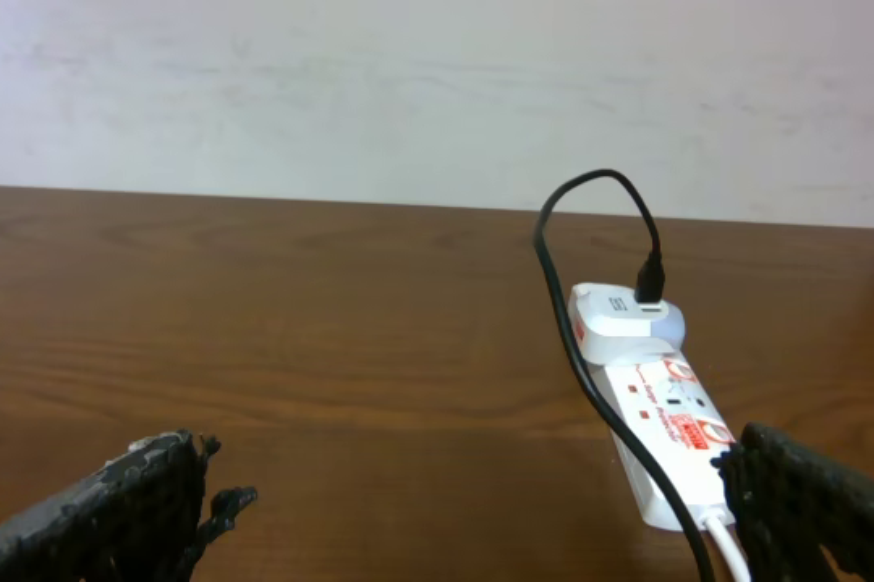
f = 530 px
How far forward is the white adapter, measured from the fingertips along where the gripper points? Answer in cm. Roughly is fine. Use a full sentence. The approach-axis offset between the TCP and the white adapter is 22 cm.
If you want to line up with the white adapter, is it a left or a right move? Use a full sentence. To reach the white adapter, the hand has to go right.
